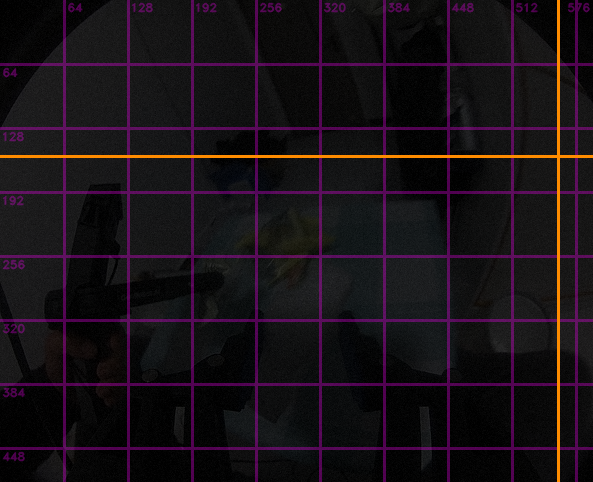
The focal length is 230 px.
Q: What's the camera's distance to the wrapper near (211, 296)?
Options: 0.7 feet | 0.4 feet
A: 0.7 feet
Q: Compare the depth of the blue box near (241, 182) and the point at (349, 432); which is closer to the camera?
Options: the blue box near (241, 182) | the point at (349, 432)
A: the point at (349, 432)
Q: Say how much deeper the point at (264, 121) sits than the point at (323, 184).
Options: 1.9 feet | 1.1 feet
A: 1.9 feet
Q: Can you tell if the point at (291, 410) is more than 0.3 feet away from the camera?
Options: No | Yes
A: Yes
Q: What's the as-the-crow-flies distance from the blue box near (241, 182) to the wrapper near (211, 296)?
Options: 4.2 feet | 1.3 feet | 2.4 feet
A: 4.2 feet
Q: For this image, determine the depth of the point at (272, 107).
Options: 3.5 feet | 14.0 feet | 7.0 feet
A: 7.0 feet
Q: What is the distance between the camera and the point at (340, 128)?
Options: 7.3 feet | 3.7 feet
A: 7.3 feet
